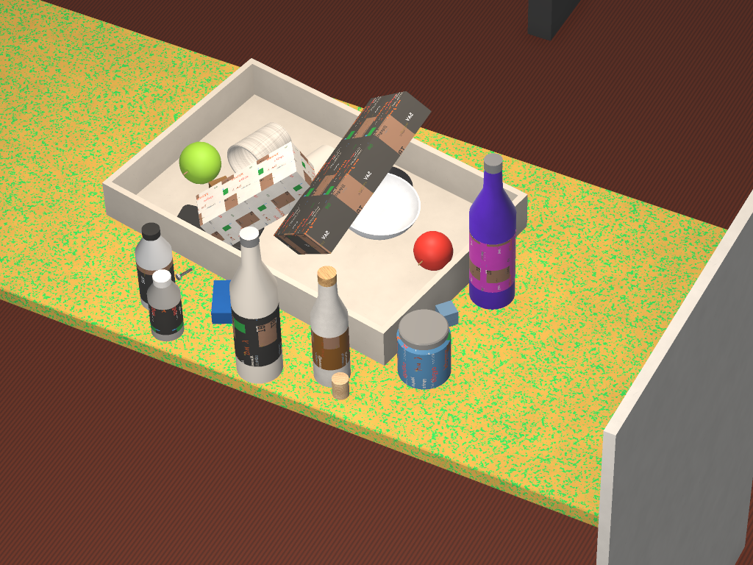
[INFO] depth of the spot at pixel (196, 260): 4.5 m
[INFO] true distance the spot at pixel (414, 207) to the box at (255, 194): 0.3 m
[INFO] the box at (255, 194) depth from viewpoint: 4.5 m
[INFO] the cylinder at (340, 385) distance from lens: 4.3 m
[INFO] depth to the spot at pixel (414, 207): 4.5 m
